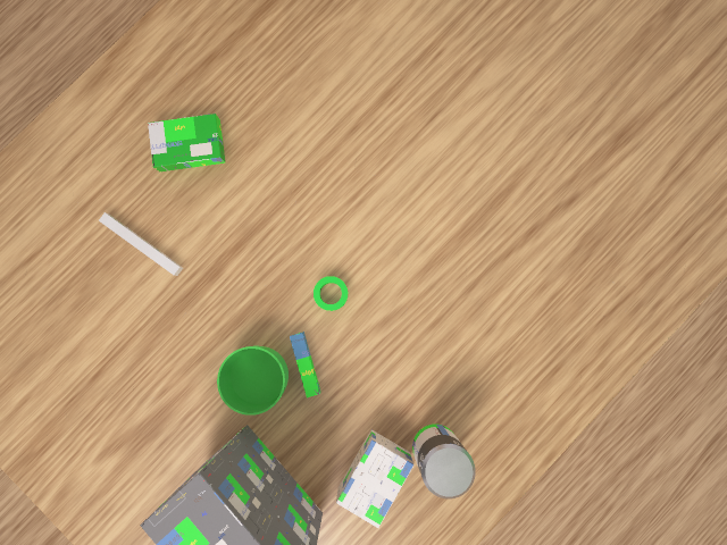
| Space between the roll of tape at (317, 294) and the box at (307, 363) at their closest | 1.7 inches |
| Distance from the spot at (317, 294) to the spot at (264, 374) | 5.5 inches |
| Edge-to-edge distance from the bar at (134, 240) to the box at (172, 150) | 3.7 inches |
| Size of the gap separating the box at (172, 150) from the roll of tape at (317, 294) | 9.0 inches |
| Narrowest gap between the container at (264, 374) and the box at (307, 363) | 0.6 inches |
